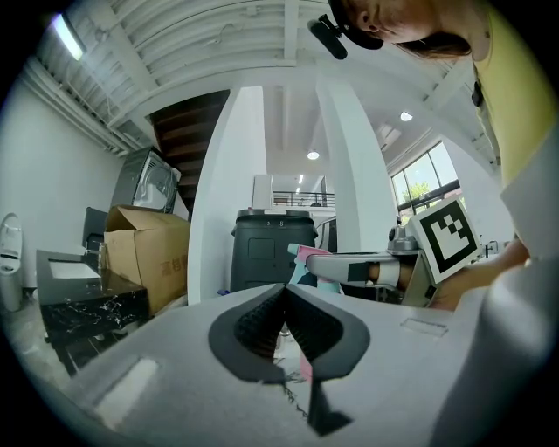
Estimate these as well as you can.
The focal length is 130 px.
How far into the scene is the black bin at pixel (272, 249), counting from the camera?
0.759 metres

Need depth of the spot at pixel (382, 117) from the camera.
3.230 metres

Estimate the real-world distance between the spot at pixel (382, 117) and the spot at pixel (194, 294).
6.327 metres

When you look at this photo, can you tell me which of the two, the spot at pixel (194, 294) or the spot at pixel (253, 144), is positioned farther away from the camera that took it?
The spot at pixel (253, 144)

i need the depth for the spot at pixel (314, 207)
5.832 metres

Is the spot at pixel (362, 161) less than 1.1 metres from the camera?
Yes

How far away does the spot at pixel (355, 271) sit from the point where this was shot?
0.122 metres

